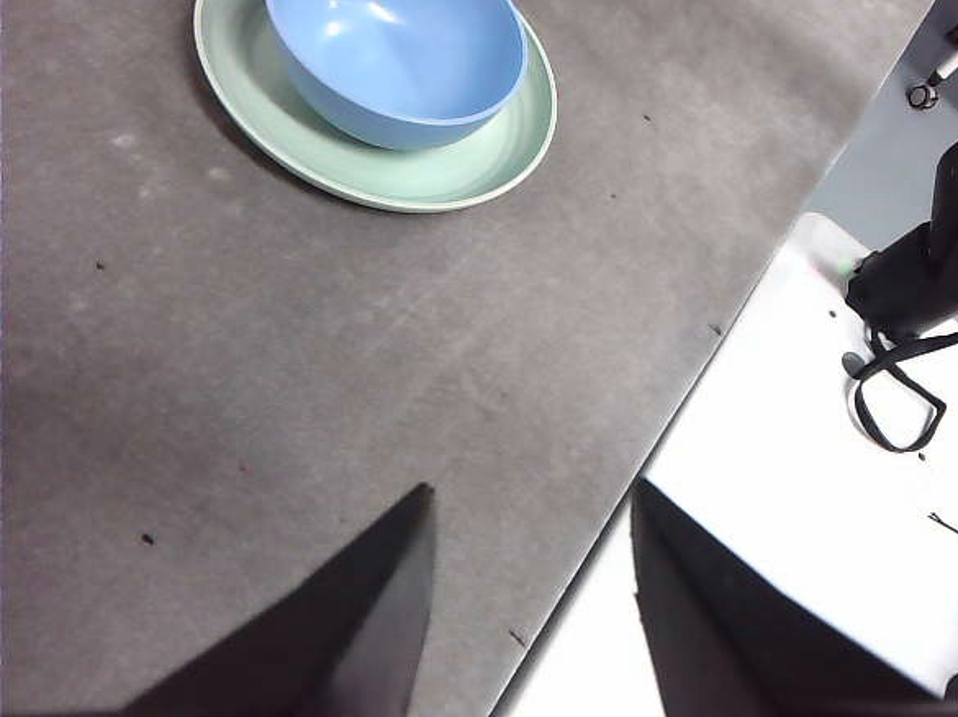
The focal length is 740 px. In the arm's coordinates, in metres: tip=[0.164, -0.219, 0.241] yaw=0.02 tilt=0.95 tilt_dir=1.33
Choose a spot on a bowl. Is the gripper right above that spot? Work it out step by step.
Bowl: at (397, 31)
Going straight down, the gripper lands at: (356, 665)
Offset right in the image ≈ -0.021 m, ignoring height (the point only appears right of the landing spot because of the viewpoint)
Offset up in the image ≈ 0.340 m
Image right, in the arm's axes = (cos(yaw), sin(yaw)) = (cos(0.02), sin(0.02)) = (1.000, 0.020)
Image up, in the arm's axes = (-sin(yaw), cos(yaw)) = (-0.020, 1.000)
Move = offset right × image right + offset up × image up = -0.021 × (1.000, 0.020) + 0.340 × (-0.020, 1.000) = (-0.028, 0.340) m
New position = tip + move = (0.164, -0.219) + (-0.028, 0.340) = (0.136, 0.121) m
Distance to move = √((-0.028)² + 0.340²) = 0.341 m
Lined up (within 0.02 m)? 0.341 ≥ 0.02, so no
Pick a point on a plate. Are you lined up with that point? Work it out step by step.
Plate: at (493, 161)
Going straight down, the gripper lands at: (356, 665)
Offset right in the image ≈ 0.044 m
Offset up in the image ≈ 0.270 m
Image right, in the arm's axes = (cos(yaw), sin(yaw)) = (cos(0.02), sin(0.02)) = (1.000, 0.020)
Image up, in the arm's axes = (-sin(yaw), cos(yaw)) = (-0.020, 1.000)
Move = offset right × image right + offset up × image up = 0.044 × (1.000, 0.020) + 0.270 × (-0.020, 1.000) = (0.039, 0.271) m
New position = tip + move = (0.164, -0.219) + (0.039, 0.271) = (0.203, 0.052) m
Distance to move = √(0.039² + 0.271²) = 0.274 m
Lined up (within 0.02 m)? 0.274 ≥ 0.02, so no
